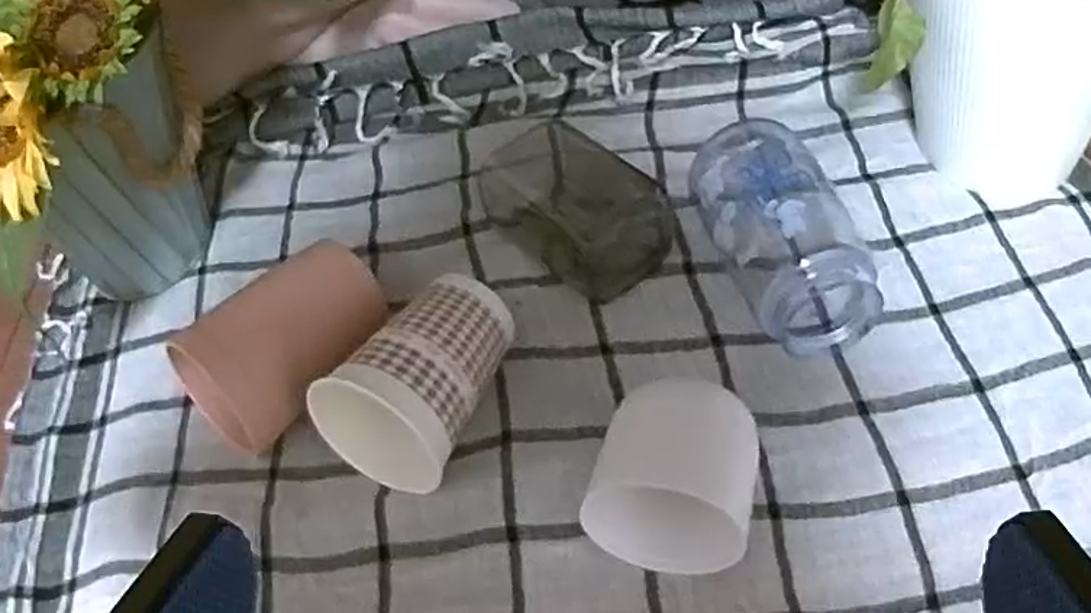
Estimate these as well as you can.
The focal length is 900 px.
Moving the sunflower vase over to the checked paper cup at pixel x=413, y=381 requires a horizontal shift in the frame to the right.
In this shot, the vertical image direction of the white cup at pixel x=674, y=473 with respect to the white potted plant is down.
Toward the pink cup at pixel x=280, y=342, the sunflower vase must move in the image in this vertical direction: down.
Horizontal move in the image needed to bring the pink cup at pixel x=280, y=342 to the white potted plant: right.
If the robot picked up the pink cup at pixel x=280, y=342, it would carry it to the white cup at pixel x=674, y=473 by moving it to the right in the frame.
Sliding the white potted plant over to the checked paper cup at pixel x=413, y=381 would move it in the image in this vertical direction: down.
